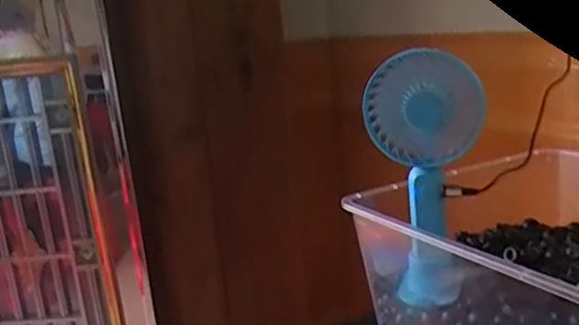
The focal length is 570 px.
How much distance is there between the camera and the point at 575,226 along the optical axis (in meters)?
0.63

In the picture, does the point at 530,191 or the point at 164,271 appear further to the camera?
the point at 164,271

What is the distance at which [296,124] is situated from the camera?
4.705ft

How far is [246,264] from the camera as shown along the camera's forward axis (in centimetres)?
151.5

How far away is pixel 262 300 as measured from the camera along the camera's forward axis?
5.214ft

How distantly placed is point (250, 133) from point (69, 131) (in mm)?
409

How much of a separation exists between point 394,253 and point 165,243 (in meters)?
0.87

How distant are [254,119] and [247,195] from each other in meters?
0.20

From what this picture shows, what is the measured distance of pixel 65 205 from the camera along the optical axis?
1.43 meters

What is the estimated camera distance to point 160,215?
1.30 metres

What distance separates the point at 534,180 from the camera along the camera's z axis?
658mm

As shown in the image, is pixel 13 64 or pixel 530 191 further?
pixel 13 64

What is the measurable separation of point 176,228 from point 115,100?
1.043ft

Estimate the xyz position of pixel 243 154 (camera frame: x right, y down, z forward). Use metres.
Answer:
(-0.111, -0.019, 1.381)

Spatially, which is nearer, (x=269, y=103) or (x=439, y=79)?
(x=439, y=79)

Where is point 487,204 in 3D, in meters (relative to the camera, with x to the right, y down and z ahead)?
(0.232, 0.050, 0.672)

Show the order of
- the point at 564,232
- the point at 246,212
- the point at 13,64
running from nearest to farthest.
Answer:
the point at 564,232 < the point at 13,64 < the point at 246,212

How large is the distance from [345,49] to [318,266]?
0.63 meters

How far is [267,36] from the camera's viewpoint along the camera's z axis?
128.0 centimetres

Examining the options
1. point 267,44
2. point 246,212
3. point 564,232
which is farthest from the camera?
point 246,212

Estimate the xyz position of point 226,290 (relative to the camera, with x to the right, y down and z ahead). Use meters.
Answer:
(-0.162, 0.327, 1.461)

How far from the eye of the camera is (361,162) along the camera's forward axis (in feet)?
5.32

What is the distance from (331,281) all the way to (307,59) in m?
0.68
